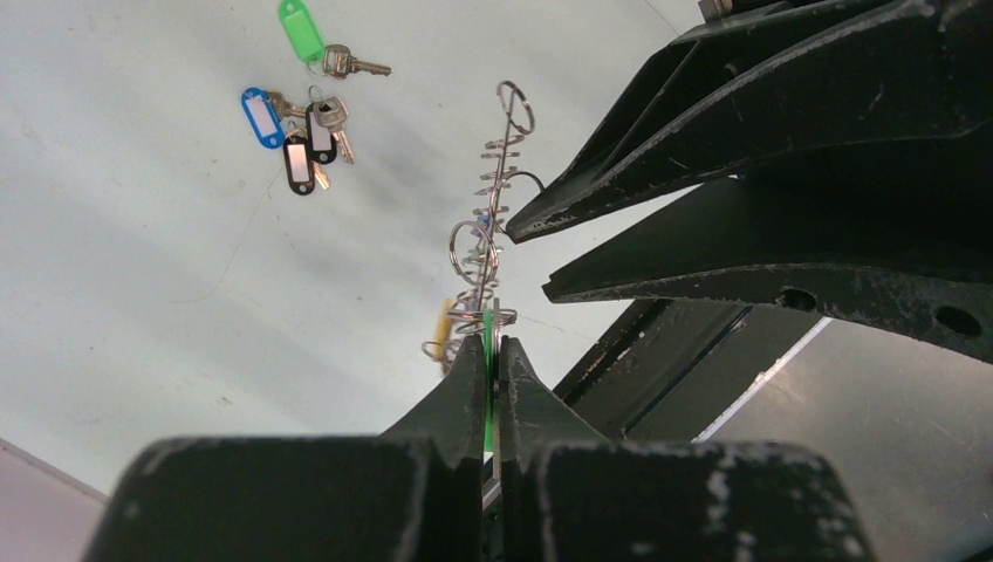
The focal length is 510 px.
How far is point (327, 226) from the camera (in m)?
0.434
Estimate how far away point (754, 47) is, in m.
0.117
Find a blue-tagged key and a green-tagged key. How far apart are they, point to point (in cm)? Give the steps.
Blue-tagged key: at (257, 105), depth ~ 40.0 cm
Green-tagged key: at (294, 24), depth ~ 38.5 cm
Difference across the image ~ 6.8 cm
Depth difference = 40.0 - 38.5 = 1.5 cm
Total distance = sqrt(difference across the image**2 + depth difference**2) = sqrt(6.8**2 + 1.5**2) = 7.0 cm
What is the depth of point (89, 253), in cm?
43.8
